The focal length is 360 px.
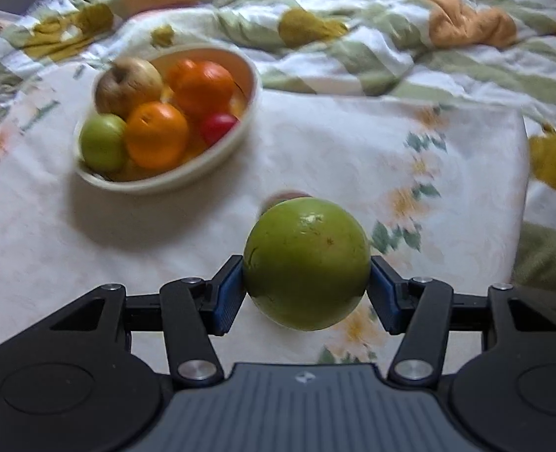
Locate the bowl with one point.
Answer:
(205, 156)

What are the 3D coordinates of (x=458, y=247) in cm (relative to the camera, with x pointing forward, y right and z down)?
(22.9, 12.1, 1.7)

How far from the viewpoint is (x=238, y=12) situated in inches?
28.68

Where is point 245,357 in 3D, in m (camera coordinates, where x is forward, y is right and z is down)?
(0.224, -0.022, 0.084)

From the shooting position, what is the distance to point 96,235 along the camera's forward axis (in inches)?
11.51

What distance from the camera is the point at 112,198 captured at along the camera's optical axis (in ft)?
1.02

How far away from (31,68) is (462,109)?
1.10m

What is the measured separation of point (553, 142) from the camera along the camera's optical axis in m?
0.38

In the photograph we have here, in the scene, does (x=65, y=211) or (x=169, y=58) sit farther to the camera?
(x=169, y=58)

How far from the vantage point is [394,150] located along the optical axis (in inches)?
11.24

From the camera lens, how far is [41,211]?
1.048 feet

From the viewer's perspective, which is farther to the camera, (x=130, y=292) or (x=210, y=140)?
(x=210, y=140)

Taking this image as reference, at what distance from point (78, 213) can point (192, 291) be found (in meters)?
0.27

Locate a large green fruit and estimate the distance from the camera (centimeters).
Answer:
(306,262), 11.3 centimeters

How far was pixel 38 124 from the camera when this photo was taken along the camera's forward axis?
1.323 ft

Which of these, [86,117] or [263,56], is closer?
[86,117]

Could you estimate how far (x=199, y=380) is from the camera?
60 millimetres

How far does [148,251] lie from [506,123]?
31.5cm

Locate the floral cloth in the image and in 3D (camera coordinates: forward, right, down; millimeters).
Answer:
[446, 179], at (261, 130, -34)

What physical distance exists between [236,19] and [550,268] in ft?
2.47
